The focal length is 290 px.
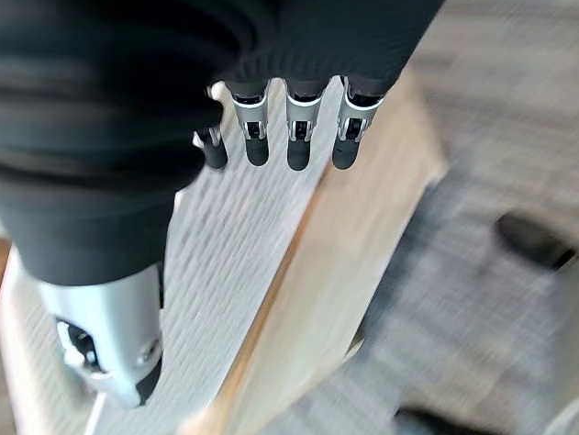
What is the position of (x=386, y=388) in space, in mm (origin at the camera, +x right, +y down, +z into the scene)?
(195, 344, 578)

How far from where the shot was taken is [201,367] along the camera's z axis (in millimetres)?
200

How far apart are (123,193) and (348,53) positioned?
0.206ft

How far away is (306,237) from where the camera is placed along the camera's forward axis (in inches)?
8.83

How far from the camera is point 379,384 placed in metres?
0.586

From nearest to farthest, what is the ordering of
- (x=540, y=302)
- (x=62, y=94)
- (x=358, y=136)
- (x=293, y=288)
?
1. (x=62, y=94)
2. (x=358, y=136)
3. (x=293, y=288)
4. (x=540, y=302)

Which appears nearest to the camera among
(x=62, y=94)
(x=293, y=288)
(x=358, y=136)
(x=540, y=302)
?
(x=62, y=94)

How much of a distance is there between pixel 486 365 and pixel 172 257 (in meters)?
0.576

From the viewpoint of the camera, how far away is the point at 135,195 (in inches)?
1.99

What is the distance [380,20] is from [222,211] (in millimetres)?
111

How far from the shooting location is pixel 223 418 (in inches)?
9.61

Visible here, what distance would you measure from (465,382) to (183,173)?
631mm

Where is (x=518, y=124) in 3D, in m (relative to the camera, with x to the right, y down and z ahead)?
(0.383, -0.155, 0.510)

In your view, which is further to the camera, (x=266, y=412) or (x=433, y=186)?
(x=433, y=186)

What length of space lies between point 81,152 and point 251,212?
0.127 meters

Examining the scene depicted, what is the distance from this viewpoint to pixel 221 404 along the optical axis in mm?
238

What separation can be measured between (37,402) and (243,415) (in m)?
0.167

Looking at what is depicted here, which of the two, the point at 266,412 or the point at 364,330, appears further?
the point at 364,330

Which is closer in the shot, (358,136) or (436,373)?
(358,136)

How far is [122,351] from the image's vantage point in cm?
6.9

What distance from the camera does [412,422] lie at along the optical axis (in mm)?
544

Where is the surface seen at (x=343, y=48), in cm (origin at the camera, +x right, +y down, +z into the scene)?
(1.3, -4.1, 7.3)

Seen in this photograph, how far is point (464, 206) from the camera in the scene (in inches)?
21.26
